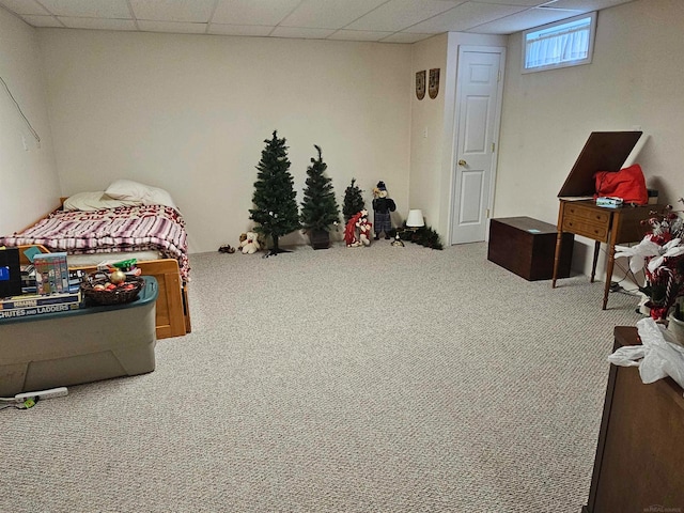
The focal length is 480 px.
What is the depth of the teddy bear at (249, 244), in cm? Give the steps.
Edges: (249, 231), (249, 254)
Physical size ≈ 24.8 cm
Size in the image = 254 - 231 = 23 px
Distance from the camera = focal length × physical size / size in the image = 480 × 24.8 / 23 = 517.6 cm
